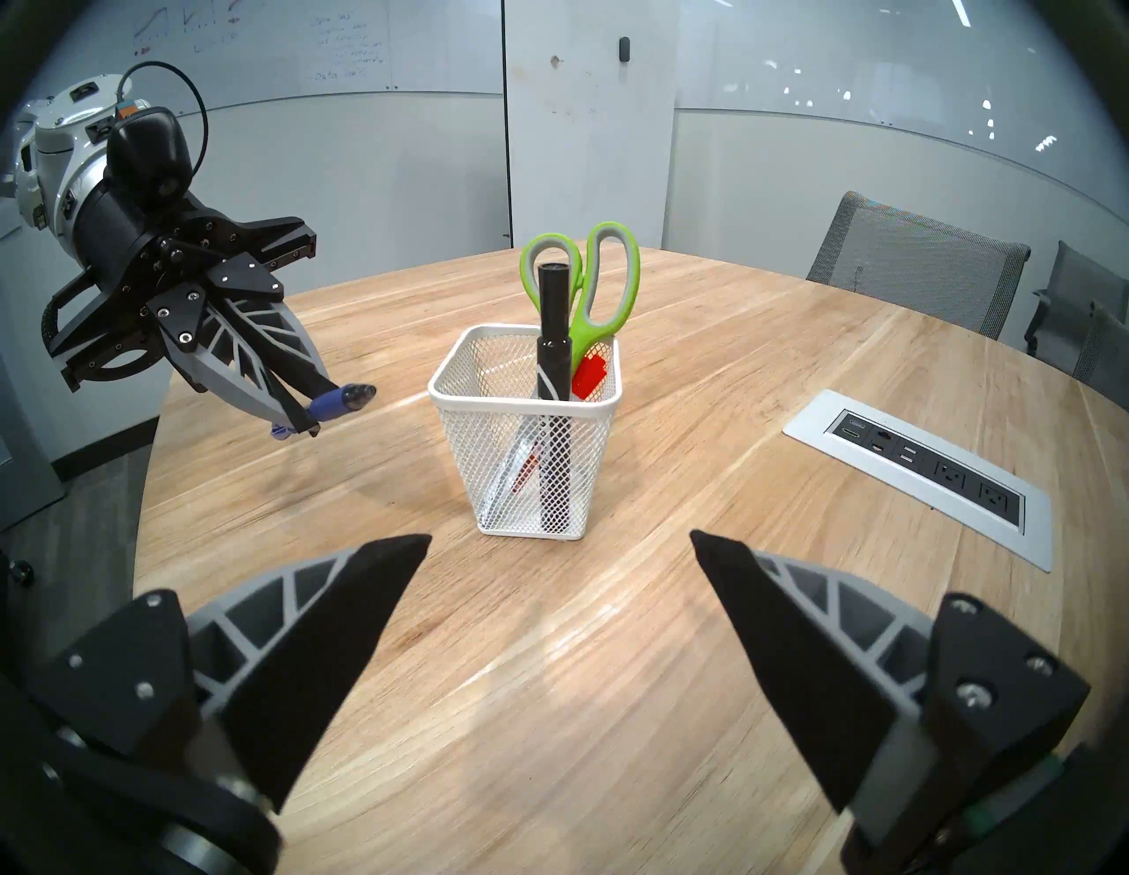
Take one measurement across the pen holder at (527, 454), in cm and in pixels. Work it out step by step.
Real size ≈ 13.6 cm
Opposite edges: (514, 536), (529, 325)
Size in the image = √((529 − 514)² + (536 − 325)²) = 212 px
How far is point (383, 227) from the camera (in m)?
1.869
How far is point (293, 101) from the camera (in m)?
1.402
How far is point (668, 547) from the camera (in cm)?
26.7
